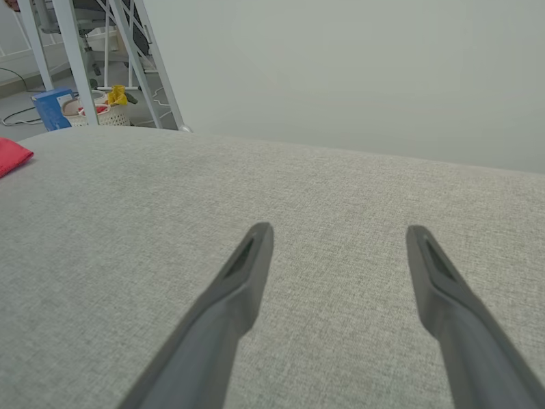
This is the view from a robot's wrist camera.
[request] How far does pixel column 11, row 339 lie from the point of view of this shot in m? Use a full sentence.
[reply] Looking through the camera, pixel column 11, row 339 is about 0.192m away.
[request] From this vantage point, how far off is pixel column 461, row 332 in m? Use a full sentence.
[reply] The distance from the camera to pixel column 461, row 332 is 0.066m.
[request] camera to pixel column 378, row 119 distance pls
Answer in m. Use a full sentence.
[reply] The range from the camera to pixel column 378, row 119 is 0.516m.
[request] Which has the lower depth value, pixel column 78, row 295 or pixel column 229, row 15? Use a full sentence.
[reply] When pixel column 78, row 295 and pixel column 229, row 15 are compared by distance to the camera, the closer is pixel column 78, row 295.
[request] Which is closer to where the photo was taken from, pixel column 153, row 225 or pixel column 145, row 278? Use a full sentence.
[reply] Comparing pixel column 153, row 225 with pixel column 145, row 278, the nearer to the camera is pixel column 145, row 278.
